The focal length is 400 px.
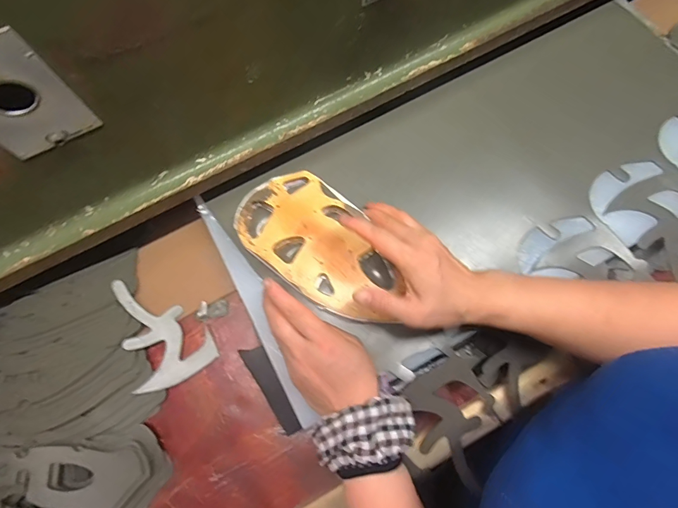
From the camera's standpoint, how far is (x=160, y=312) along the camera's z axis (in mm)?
448

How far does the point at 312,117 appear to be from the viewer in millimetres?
407

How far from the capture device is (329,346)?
35.6 cm

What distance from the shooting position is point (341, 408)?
35.7cm

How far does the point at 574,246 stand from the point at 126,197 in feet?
1.52

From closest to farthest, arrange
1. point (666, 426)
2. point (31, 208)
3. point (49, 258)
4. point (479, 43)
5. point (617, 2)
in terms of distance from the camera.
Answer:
point (666, 426), point (31, 208), point (49, 258), point (479, 43), point (617, 2)

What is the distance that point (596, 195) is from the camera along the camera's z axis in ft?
1.46

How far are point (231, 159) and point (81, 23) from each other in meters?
0.17

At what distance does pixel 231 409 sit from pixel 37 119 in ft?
1.05

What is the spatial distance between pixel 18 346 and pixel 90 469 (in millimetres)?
146

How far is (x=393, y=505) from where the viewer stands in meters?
0.34

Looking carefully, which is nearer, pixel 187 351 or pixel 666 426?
pixel 666 426

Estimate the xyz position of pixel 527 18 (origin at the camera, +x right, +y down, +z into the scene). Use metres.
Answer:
(0.209, -0.261, 0.444)

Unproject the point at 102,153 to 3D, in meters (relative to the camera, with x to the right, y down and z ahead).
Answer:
(-0.188, -0.080, 0.319)

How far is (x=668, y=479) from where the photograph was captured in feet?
0.68

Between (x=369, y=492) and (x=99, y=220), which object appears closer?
(x=369, y=492)

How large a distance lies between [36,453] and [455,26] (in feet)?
1.95

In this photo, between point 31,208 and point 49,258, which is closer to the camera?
point 31,208

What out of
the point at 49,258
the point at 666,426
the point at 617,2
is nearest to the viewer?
the point at 666,426

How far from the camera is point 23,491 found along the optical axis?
0.38 meters

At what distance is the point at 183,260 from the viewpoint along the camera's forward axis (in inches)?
18.51

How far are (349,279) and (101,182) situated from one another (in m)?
0.24

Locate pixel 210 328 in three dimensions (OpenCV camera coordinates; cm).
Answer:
(-14.6, 8.4, 45.4)
